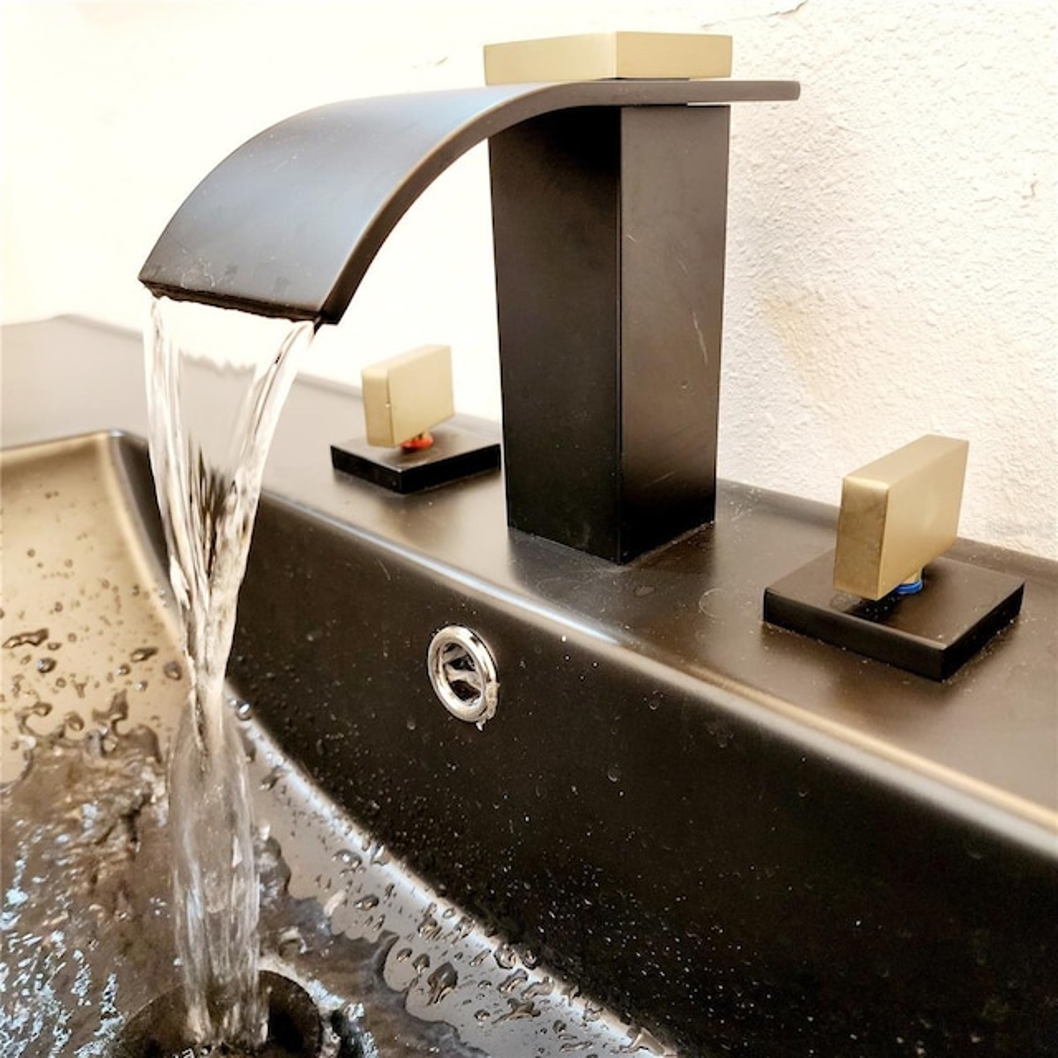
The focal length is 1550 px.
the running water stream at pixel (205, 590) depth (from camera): 42.2 centimetres
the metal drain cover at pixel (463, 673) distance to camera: 40.8 centimetres
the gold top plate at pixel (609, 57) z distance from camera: 36.7 centimetres
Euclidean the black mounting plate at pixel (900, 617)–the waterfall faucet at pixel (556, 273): 12.3 centimetres
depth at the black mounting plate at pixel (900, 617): 36.1 centimetres
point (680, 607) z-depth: 38.8 centimetres
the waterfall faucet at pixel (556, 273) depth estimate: 39.9 centimetres
